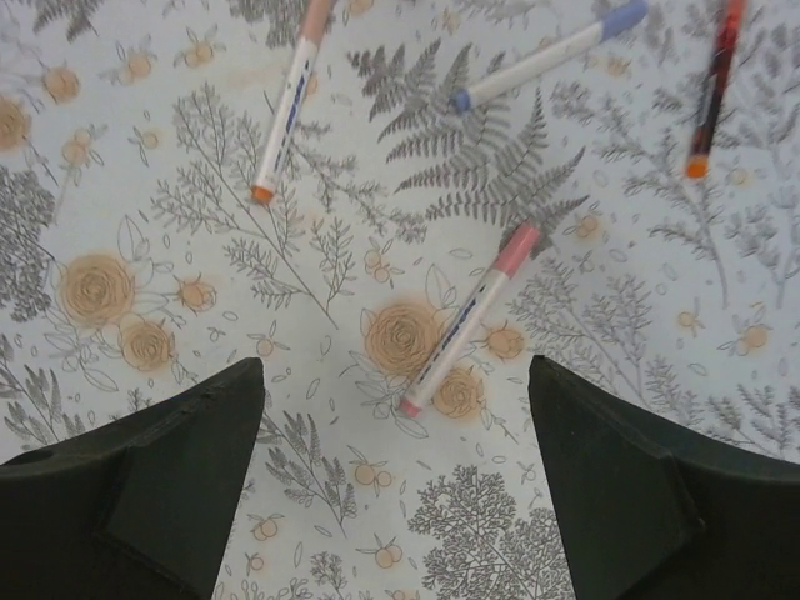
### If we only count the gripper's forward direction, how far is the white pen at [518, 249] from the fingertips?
approx. 11.6 centimetres

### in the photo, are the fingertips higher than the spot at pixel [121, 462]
yes

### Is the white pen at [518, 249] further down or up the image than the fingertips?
up

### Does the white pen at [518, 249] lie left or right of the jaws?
right

